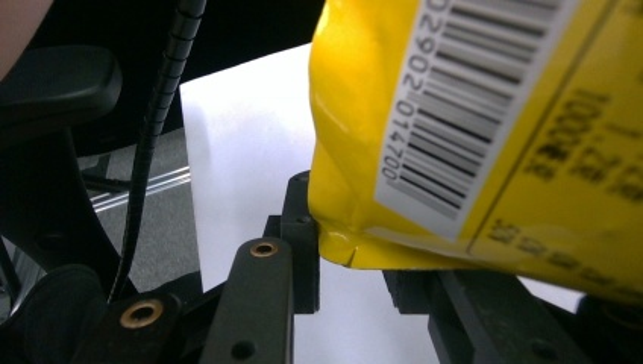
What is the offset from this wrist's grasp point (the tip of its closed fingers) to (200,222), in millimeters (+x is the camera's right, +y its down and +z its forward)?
(-93, 22, 118)

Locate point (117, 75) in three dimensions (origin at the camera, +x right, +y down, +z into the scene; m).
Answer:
(-0.144, -0.076, 0.232)

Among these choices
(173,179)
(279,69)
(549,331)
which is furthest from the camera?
(173,179)

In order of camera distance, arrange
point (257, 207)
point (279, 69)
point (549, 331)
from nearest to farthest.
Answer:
point (549, 331) < point (257, 207) < point (279, 69)

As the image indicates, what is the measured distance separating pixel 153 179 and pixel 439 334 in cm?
130.2

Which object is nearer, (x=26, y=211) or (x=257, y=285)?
(x=257, y=285)

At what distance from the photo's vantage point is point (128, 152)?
1.270 m

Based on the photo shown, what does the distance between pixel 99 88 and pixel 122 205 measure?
106.9 cm

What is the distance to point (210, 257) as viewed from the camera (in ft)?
0.693

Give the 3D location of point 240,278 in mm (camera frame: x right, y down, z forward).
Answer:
(-15, 19, 63)

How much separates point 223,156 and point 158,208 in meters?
0.969

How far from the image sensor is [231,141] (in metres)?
0.279

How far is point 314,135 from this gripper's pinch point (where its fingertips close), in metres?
0.162

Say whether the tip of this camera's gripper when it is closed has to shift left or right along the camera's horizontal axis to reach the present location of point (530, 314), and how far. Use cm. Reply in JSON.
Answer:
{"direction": "right", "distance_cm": 2.6}

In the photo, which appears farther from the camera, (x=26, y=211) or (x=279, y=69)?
(x=279, y=69)

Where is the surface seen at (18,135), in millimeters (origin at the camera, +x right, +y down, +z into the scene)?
(-181, -28, 197)

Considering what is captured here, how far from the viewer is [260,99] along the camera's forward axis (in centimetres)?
31.1

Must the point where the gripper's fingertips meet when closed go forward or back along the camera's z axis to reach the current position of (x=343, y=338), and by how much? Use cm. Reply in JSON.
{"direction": "forward", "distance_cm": 5.6}

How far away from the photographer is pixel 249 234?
0.218 m

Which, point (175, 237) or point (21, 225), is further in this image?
point (175, 237)

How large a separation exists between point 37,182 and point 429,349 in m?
0.299

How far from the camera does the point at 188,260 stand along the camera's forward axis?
3.153 feet

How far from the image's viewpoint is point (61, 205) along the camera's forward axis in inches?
10.88

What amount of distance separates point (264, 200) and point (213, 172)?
5.6 centimetres

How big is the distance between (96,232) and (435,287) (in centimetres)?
34.2

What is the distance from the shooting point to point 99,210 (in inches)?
44.00

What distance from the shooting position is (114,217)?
1.087m
